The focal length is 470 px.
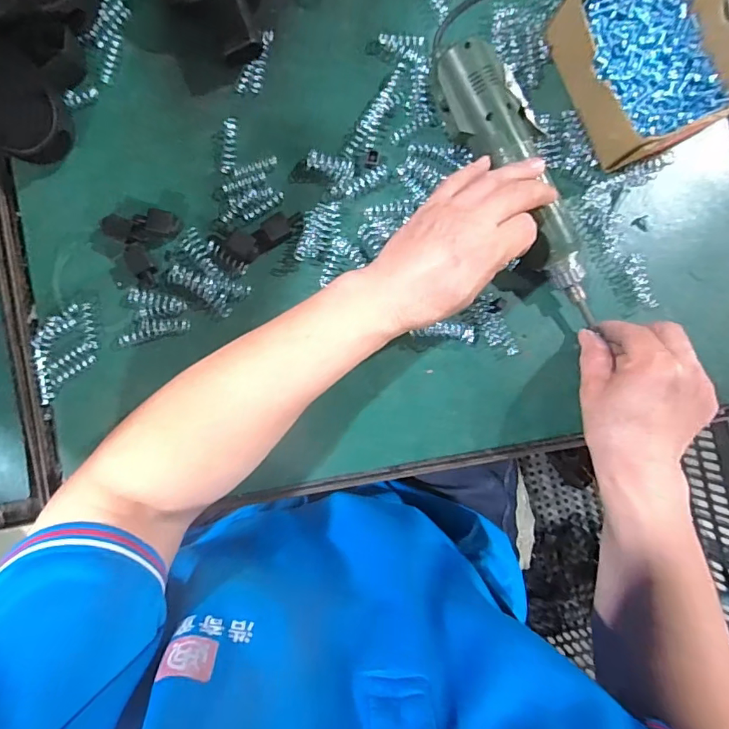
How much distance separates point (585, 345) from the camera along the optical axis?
39.8 centimetres

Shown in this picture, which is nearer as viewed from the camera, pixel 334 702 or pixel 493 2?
pixel 334 702

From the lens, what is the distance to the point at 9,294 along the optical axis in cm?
35.7

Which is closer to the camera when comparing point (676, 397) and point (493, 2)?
point (676, 397)

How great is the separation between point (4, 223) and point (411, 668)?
1.429 feet

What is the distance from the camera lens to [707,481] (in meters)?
0.900

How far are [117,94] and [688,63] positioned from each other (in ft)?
1.541

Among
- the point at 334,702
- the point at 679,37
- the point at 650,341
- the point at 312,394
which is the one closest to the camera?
the point at 334,702

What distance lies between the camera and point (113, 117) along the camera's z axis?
371 millimetres

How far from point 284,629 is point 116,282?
0.298 metres

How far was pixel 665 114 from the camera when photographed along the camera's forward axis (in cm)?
39.7

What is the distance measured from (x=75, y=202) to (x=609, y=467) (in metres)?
0.465

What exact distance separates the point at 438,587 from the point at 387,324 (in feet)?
0.586

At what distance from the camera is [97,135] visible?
1.213 feet

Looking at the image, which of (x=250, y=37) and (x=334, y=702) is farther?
(x=250, y=37)

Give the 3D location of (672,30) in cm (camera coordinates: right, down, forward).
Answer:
(24.5, -27.0, 40.2)

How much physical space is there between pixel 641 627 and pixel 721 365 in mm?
232

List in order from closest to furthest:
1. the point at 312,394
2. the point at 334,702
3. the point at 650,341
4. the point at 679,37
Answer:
the point at 334,702 → the point at 312,394 → the point at 650,341 → the point at 679,37

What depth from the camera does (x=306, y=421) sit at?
387 millimetres

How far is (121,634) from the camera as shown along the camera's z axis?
21.4 cm

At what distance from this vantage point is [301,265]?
0.389 m

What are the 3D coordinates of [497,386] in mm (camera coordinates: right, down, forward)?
(109, 18, 405)

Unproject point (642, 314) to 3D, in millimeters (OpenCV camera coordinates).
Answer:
(235, -44, 428)
